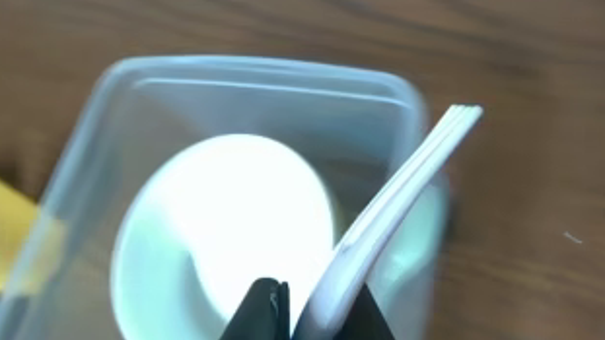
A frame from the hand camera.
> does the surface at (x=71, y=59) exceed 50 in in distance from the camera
No
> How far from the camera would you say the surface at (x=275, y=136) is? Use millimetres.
346 mm
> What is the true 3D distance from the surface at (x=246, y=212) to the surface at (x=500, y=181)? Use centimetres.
13.1 cm
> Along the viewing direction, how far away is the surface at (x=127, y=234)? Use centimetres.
32.4 cm
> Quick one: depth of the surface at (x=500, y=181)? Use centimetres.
32.2 cm
